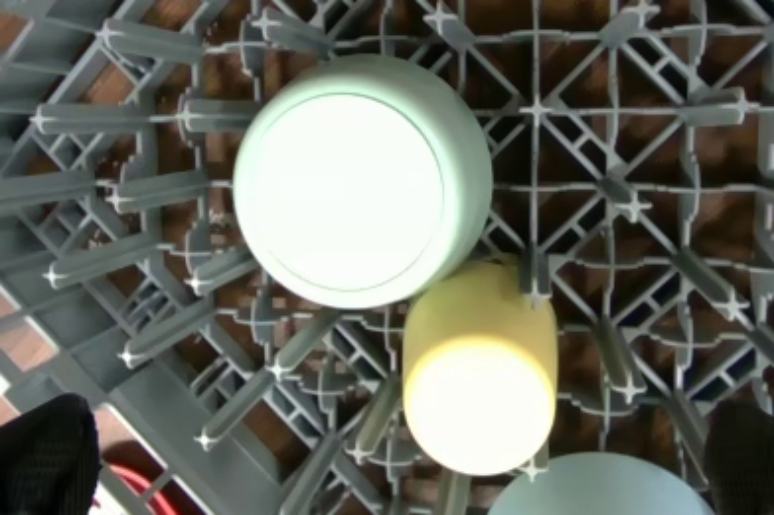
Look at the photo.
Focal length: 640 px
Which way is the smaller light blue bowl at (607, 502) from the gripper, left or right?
right

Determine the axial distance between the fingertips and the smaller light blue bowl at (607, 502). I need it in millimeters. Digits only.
126

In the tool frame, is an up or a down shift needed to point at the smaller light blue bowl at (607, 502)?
down

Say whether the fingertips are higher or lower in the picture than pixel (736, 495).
higher

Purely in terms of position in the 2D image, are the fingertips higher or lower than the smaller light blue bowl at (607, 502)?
higher

